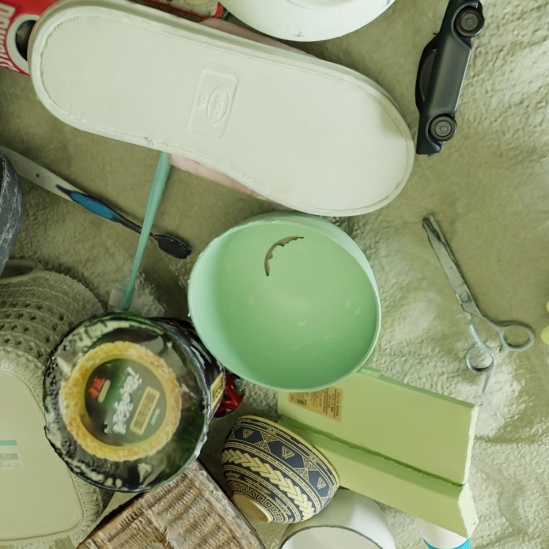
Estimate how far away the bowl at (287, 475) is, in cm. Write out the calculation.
Edge pixels: (223, 472), (336, 472)
True size ~ 10.3 cm
Apparent size = 336 - 223 = 113 px
Focal length ~ 730 px
Depth = focal length * true size / apparent size = 730 * 10.3 / 113 = 66.5 cm
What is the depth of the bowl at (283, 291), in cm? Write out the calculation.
Edge pixels: (187, 301), (380, 301)
True size ~ 15.2 cm
Apparent size = 380 - 187 = 193 px
Depth = focal length * true size / apparent size = 730 * 15.2 / 193 = 57.5 cm
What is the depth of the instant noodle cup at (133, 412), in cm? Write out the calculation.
Edge pixels: (42, 392), (223, 392)
True size ~ 14.8 cm
Apparent size = 223 - 42 = 181 px
Depth = focal length * true size / apparent size = 730 * 14.8 / 181 = 59.7 cm
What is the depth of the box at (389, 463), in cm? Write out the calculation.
Edge pixels: (277, 395), (468, 475)
True size ~ 17.6 cm
Apparent size = sqrt((468 - 277)**2 + (475 - 395)**2) = 207 px
Depth = focal length * true size / apparent size = 730 * 17.6 / 207 = 62.1 cm
